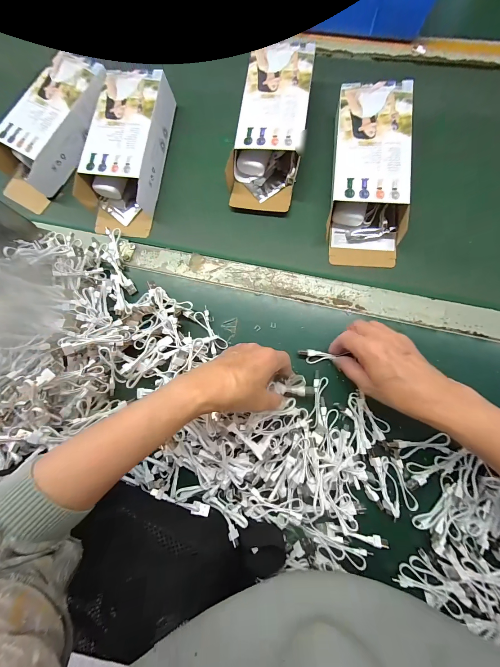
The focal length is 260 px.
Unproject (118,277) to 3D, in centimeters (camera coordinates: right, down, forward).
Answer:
(-19.4, -8.3, 37.8)

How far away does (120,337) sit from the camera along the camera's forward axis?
1.111ft

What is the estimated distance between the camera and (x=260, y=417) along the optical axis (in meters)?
0.311

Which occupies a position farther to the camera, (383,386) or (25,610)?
(383,386)

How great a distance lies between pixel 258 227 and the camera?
39.8cm

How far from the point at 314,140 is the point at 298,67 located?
0.097 metres

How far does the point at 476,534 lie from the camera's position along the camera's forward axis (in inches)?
11.28

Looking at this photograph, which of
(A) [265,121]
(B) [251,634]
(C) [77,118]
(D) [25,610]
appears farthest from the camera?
(C) [77,118]

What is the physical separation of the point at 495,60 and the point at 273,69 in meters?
0.368

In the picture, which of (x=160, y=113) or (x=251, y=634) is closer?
(x=251, y=634)

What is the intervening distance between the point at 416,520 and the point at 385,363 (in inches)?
7.98

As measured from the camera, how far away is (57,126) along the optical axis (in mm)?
400

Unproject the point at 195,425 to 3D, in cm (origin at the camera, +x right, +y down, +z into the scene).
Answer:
(-6.8, 11.5, 31.9)

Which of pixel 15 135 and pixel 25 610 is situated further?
pixel 15 135

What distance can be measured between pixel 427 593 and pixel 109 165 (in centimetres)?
67.5

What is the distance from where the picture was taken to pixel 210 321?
0.368 meters

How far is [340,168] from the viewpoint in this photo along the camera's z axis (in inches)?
13.74

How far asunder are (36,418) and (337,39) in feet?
2.397

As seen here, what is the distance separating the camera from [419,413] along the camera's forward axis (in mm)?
241

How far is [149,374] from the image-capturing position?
0.352 m

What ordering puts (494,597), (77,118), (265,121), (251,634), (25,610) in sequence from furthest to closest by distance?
(77,118)
(265,121)
(494,597)
(251,634)
(25,610)

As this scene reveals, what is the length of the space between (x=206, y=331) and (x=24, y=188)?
39.6 centimetres

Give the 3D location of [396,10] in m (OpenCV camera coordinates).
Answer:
(0.223, -0.491, 0.391)
